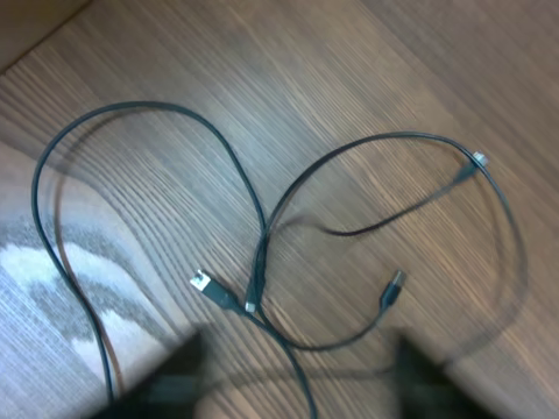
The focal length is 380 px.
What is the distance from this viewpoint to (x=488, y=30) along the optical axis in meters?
0.322

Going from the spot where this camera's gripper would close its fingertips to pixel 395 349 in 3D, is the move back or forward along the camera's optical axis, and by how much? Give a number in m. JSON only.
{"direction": "back", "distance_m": 0.018}

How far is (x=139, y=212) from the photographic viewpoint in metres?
0.326

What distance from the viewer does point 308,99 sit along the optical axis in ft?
1.066

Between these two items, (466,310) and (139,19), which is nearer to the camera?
(466,310)

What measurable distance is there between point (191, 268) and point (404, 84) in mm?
242

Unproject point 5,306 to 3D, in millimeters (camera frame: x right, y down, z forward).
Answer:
(-227, 81, 326)

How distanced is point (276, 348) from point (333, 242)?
0.101 metres

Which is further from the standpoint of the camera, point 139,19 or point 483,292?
point 139,19

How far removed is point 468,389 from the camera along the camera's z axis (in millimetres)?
309

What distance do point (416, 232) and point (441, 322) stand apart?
80 mm

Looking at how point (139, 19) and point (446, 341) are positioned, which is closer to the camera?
point (446, 341)

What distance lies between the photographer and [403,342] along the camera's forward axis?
1.014ft

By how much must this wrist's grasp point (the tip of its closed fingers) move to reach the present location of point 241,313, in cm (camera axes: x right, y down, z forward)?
(-3.6, 5.3, 22.3)

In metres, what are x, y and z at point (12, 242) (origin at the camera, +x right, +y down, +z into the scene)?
(-0.223, 0.028, 0.328)

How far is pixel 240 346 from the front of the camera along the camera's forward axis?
1.042ft

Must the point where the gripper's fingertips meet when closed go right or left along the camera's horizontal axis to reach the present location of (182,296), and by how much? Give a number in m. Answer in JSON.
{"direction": "left", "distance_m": 0.086}

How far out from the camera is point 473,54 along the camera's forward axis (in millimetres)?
322

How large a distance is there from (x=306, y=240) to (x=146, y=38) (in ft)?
0.729

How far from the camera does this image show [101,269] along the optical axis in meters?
0.324

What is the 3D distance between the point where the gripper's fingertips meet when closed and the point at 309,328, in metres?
0.232

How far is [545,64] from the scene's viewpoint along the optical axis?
319mm

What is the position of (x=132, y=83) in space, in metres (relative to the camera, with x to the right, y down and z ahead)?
(-0.126, -0.108, 0.331)

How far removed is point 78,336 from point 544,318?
1.300ft

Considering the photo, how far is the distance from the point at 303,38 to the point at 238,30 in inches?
2.25
